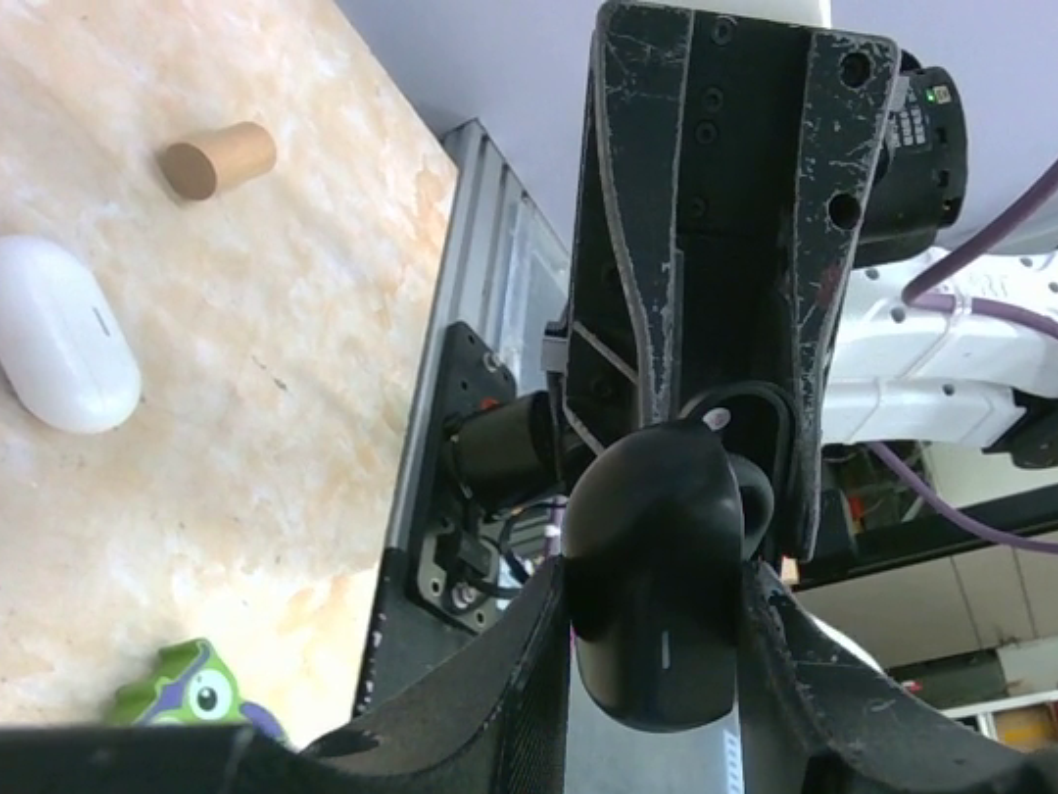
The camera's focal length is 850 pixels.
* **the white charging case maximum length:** 0.066 m
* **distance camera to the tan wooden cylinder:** 0.366 m
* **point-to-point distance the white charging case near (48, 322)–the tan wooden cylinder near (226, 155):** 0.131 m
